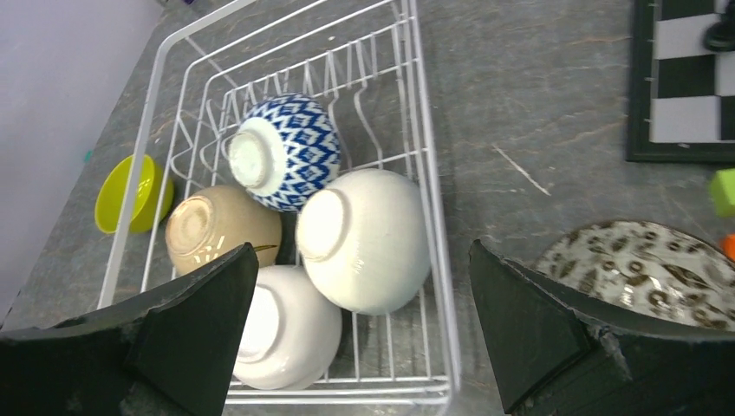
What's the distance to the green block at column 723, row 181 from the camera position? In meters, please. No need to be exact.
0.24 meters.

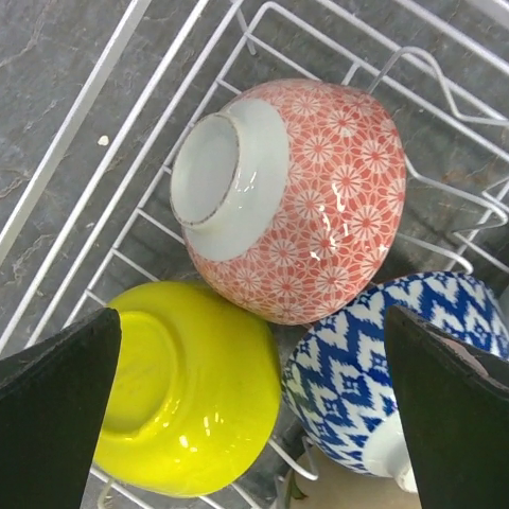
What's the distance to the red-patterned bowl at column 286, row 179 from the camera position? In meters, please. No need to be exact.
0.17 meters.

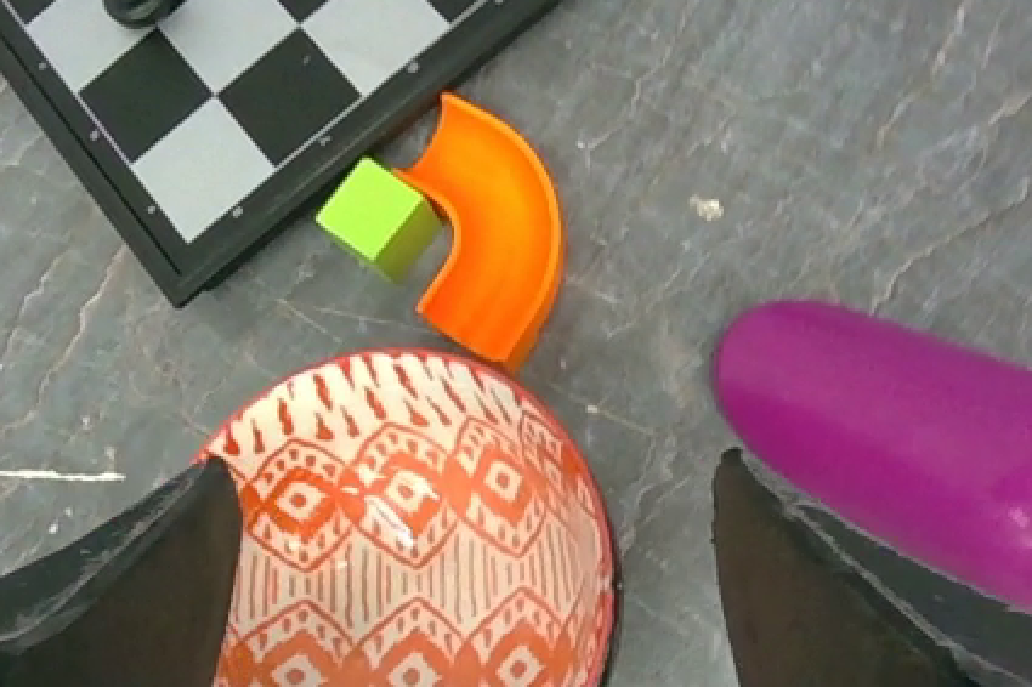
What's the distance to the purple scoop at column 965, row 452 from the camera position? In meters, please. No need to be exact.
0.26 meters.

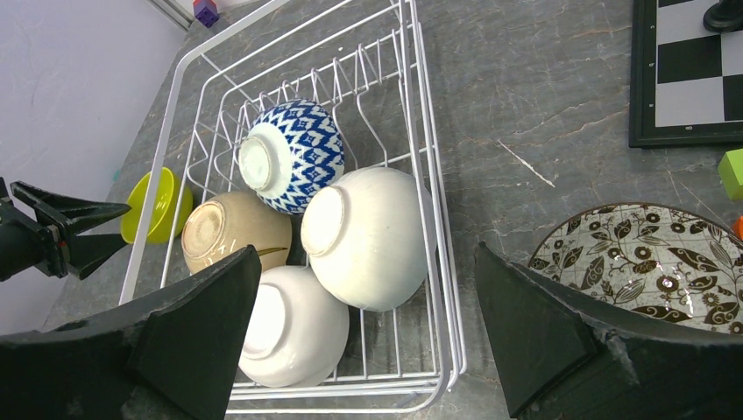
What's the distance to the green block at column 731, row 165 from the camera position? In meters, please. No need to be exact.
0.23 meters.

